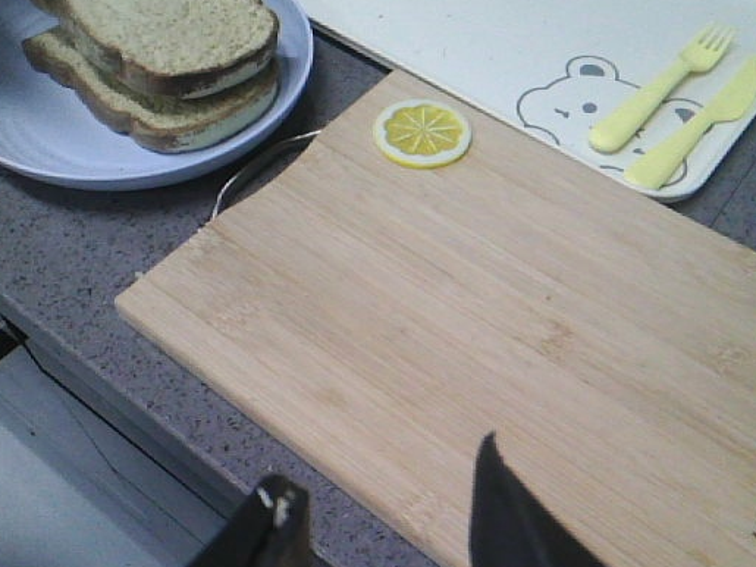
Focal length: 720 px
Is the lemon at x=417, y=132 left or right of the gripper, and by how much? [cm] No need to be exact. 2 centimetres right
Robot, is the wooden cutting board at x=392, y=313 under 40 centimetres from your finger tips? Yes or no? Yes
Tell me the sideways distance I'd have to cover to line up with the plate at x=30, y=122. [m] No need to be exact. 0.22 metres left
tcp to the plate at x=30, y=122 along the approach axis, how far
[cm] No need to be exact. 36 centimetres
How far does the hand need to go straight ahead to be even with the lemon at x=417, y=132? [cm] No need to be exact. 35 centimetres
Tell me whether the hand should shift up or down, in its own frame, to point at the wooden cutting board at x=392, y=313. Down
